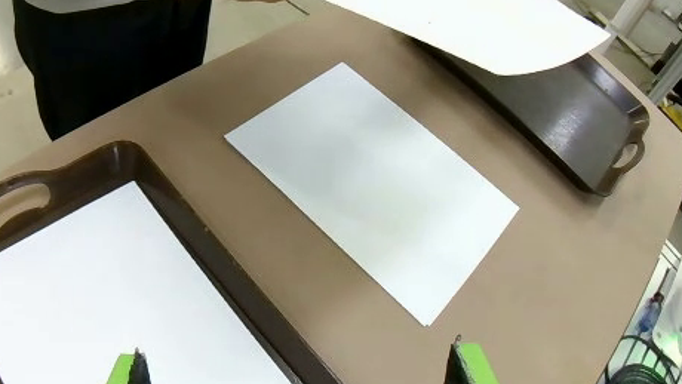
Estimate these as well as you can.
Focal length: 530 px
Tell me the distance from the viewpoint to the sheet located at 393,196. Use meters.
0.589 meters, roughly.
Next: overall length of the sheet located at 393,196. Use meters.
About 0.297 meters.
